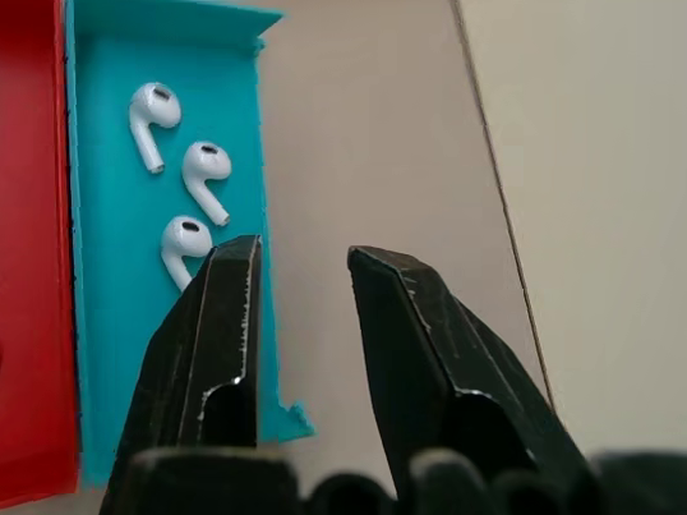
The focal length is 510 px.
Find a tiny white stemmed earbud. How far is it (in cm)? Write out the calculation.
Position in the image: (155, 105)
Opposite edges: (140, 153), (164, 86)
Apparent size = √((164 − 140)² + (153 − 86)²) = 71 px
Real size ≈ 2.6 cm
Depth = focal length × real size / apparent size = 510 × 2.6 / 71 = 18.7 cm
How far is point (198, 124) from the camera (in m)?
0.190
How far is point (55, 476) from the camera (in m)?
0.138
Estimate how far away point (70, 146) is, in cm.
14.2
